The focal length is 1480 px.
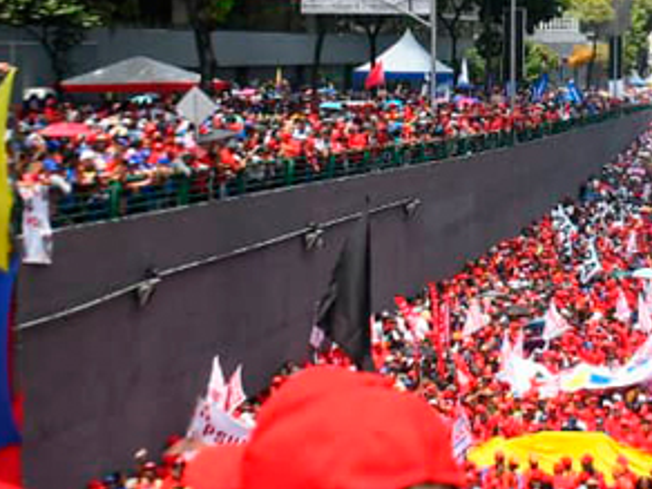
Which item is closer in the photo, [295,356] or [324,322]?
[324,322]

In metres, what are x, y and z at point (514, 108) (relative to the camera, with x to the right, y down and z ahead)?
(6.21, -4.48, 48.21)

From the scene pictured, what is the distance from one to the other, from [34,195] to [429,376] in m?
9.69

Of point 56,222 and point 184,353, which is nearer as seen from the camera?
point 56,222

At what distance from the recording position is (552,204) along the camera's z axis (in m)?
50.6

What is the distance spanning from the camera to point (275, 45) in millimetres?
54337

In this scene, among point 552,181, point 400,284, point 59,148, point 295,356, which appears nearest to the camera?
point 59,148

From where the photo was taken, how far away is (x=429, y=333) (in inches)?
1048

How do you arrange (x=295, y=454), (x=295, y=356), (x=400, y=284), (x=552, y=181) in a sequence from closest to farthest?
(x=295, y=454)
(x=295, y=356)
(x=400, y=284)
(x=552, y=181)

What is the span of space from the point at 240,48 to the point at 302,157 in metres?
25.1

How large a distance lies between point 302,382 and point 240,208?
2117 cm

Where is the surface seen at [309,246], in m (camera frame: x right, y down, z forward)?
(-0.28, 0.03, 26.90)

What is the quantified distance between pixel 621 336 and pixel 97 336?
9480 millimetres

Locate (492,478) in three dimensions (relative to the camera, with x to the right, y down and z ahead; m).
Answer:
(1.85, 2.59, 16.43)

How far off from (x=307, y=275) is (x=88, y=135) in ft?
19.9

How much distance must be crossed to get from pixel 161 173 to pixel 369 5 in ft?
73.4

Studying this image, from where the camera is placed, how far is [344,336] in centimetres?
2151

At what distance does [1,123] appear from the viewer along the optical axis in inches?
416

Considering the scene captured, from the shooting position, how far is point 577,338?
24660 mm

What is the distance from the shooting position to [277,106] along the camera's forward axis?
3402 cm

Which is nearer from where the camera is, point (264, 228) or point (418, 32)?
point (264, 228)

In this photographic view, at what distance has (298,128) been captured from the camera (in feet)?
98.3

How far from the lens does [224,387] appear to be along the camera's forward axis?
1674 centimetres
